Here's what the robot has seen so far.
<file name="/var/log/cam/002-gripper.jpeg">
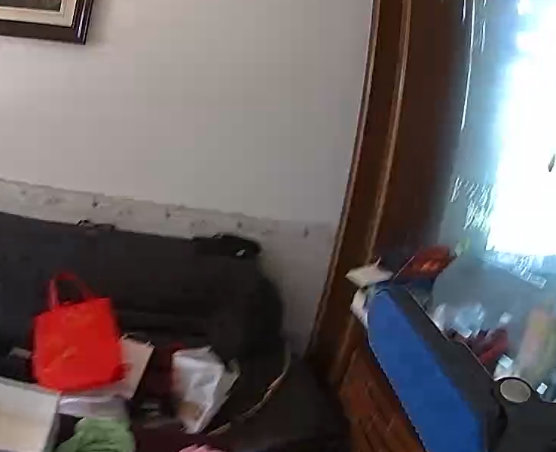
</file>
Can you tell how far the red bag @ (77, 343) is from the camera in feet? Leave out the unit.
4.1

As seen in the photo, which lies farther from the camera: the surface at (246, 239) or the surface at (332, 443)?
surface at (246, 239)

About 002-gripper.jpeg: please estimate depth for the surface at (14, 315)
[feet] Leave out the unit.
4.5

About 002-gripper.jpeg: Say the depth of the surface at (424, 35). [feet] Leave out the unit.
4.5

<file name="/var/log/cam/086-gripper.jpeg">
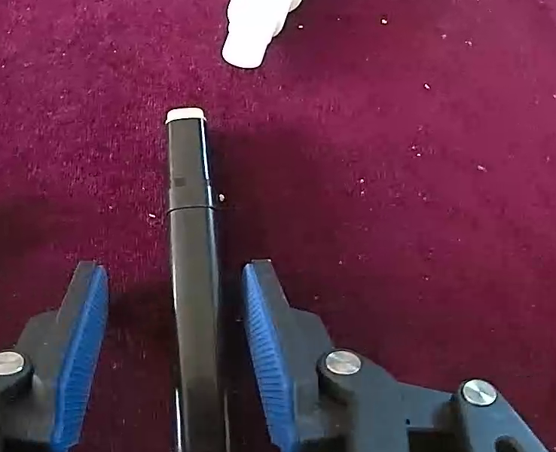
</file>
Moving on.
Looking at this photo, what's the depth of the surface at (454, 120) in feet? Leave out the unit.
0.5

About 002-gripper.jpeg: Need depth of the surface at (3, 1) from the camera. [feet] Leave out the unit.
4.6

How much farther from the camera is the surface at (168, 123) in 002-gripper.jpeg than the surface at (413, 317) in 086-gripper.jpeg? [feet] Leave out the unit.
5.1

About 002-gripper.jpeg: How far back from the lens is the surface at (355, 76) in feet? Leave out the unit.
6.1

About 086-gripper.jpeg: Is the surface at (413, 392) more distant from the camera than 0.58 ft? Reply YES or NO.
NO.

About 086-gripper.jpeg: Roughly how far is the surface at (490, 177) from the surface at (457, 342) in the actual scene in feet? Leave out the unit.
0.2

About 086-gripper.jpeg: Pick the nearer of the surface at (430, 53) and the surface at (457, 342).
surface at (457, 342)

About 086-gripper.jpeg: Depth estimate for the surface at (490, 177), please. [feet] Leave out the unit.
0.5

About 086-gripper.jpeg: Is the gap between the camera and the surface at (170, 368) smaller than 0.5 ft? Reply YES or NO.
YES.

